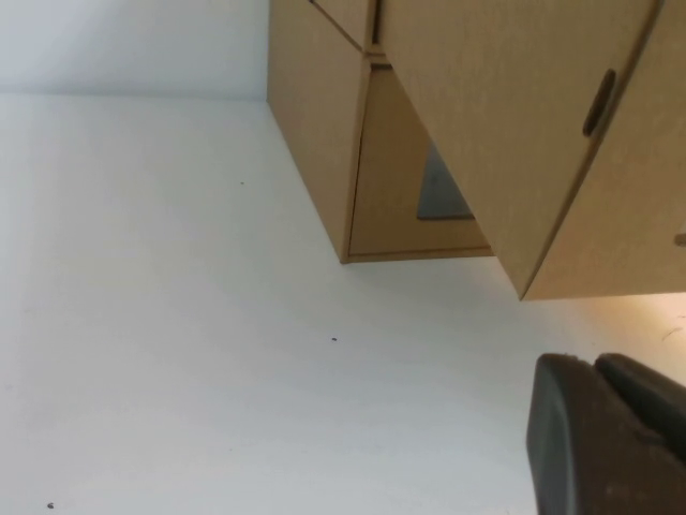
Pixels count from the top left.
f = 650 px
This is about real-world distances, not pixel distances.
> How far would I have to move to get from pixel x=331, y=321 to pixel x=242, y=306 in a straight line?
My estimate is 4.8 centimetres.
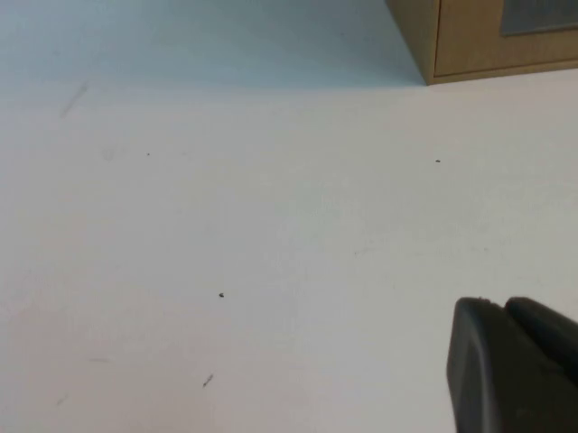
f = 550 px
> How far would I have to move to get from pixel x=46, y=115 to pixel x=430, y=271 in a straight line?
My estimate is 27.8 centimetres.
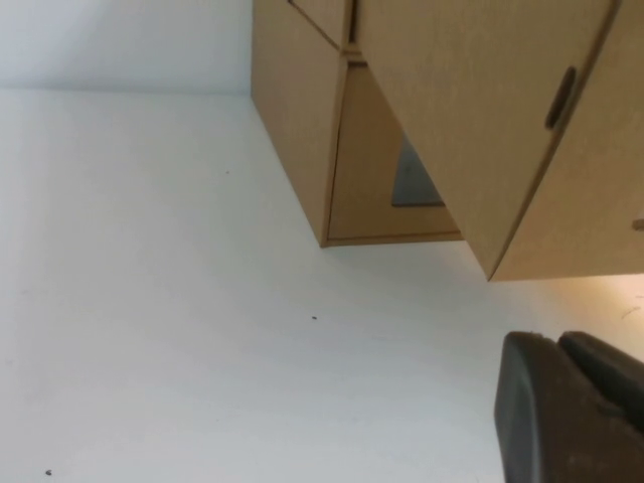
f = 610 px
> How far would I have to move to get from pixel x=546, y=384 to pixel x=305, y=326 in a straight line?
My estimate is 23.7 centimetres.
